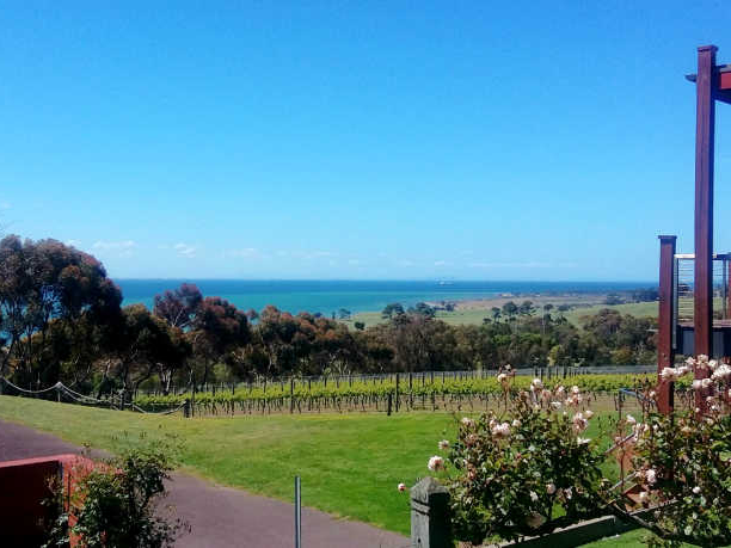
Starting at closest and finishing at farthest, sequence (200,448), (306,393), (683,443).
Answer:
1. (683,443)
2. (200,448)
3. (306,393)

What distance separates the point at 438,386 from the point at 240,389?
9.43 meters

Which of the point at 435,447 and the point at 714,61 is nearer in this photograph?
the point at 714,61

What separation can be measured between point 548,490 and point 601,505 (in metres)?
0.61

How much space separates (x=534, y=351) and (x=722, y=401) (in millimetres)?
43446

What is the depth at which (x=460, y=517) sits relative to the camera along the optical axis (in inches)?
170

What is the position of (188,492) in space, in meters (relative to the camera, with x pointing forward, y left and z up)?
(11.54, 2.92, -3.60)

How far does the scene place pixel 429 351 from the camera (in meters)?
47.2

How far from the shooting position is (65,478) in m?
9.00

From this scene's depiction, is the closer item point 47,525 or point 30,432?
point 47,525

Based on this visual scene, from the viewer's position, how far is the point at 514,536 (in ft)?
14.0

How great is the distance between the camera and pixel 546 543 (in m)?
5.25

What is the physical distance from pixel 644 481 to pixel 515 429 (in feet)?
2.59

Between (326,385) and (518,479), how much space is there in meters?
26.0

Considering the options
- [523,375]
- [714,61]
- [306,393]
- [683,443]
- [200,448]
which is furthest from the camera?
[523,375]

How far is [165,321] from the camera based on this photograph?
32376 mm

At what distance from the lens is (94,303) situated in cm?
2868

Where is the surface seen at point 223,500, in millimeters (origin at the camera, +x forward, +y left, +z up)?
(11095, 2240, -3591)

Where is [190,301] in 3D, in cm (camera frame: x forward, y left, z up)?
(3778, 943, -148)

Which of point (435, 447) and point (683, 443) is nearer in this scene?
point (683, 443)

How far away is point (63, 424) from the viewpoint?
17.6 meters

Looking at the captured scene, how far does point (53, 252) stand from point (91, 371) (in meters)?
10.5

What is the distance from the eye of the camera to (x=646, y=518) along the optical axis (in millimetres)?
5138
